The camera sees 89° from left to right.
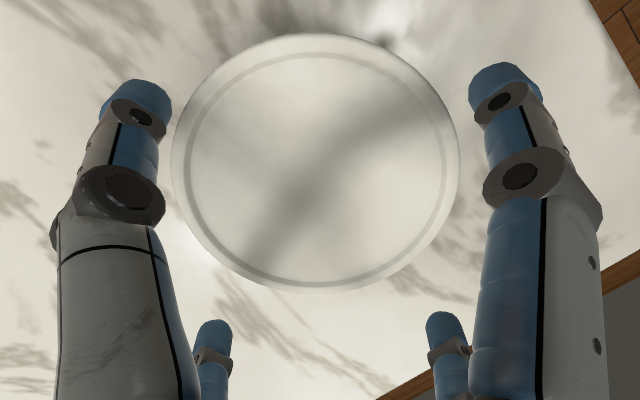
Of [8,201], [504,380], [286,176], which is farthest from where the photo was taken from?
[8,201]

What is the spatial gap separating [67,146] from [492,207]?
0.225 m

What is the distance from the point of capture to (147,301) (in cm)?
4.9

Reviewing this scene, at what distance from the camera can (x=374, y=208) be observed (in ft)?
0.428

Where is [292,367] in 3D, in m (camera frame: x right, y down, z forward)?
(-0.025, 0.154, 0.302)

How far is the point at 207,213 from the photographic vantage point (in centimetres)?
13.1

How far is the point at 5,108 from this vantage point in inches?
7.13

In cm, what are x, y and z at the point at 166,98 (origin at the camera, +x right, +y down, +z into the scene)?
(-4.5, -3.0, 9.6)

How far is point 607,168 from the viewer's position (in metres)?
0.204

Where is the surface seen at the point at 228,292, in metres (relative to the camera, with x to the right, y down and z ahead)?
(-0.070, 0.071, 0.253)

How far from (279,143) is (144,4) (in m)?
0.109

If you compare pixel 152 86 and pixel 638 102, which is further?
pixel 638 102

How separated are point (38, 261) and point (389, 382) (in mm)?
309

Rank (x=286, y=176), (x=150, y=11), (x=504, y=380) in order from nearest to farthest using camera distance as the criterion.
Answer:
(x=504, y=380) < (x=286, y=176) < (x=150, y=11)

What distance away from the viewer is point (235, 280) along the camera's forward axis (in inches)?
9.73

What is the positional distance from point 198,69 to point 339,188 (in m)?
0.106

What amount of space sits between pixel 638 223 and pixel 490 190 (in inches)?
9.68

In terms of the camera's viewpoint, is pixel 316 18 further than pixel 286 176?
Yes

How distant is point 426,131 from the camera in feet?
0.377

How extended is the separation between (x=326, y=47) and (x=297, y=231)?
0.070 m

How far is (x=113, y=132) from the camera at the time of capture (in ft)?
0.235

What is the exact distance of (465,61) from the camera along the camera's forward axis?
172 millimetres

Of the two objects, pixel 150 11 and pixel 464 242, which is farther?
pixel 464 242
